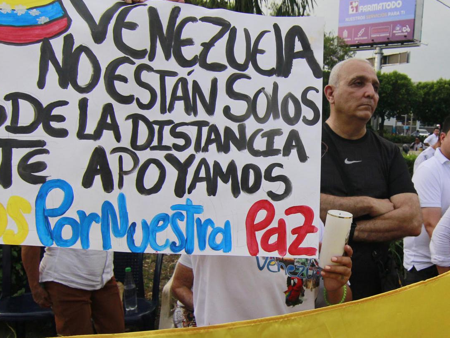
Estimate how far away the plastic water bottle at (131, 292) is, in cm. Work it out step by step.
Edge pixels: (128, 266), (131, 312)
Physical span: about 34.7 cm
Span in pixels = sqrt((131 - 128)^2 + (312 - 266)^2) = 46 px
Focal length: about 440 px
Depth = focal length * physical span / span in pixels = 440 * 34.7 / 46 = 331.9 cm
